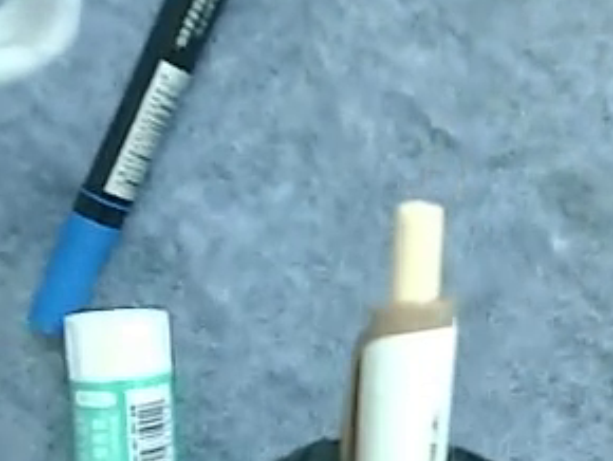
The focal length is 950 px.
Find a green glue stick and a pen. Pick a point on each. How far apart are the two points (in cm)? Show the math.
Green glue stick: at (123, 438), depth ~ 18.5 cm
Pen: at (400, 358), depth ~ 11.4 cm
Offset in the image plane ~ 6.0 cm
Depth offset = 18.5 - 11.4 = 7.1 cm
Total distance = sqrt(offset in the image plane**2 + depth offset**2) = sqrt(6.0**2 + 7.1**2) = 9.3 cm
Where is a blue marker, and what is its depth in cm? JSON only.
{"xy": [174, 39], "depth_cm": 18.4}
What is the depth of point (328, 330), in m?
0.197
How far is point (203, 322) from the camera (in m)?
0.198
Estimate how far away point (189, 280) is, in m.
0.198
